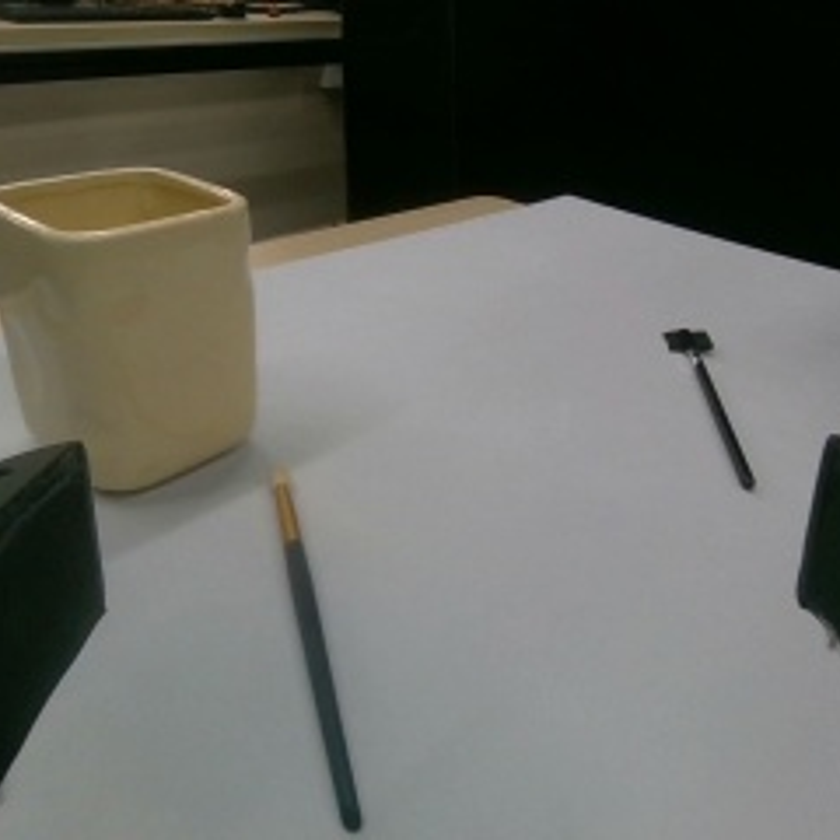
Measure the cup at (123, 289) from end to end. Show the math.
Real span ≈ 13.6 cm
Edge pixels: (109, 173), (148, 485)
Apparent span = √((148 - 109)² + (485 - 173)²) = 314 px
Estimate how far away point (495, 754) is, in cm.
21.4
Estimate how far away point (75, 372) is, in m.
0.274
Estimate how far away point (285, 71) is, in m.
1.724
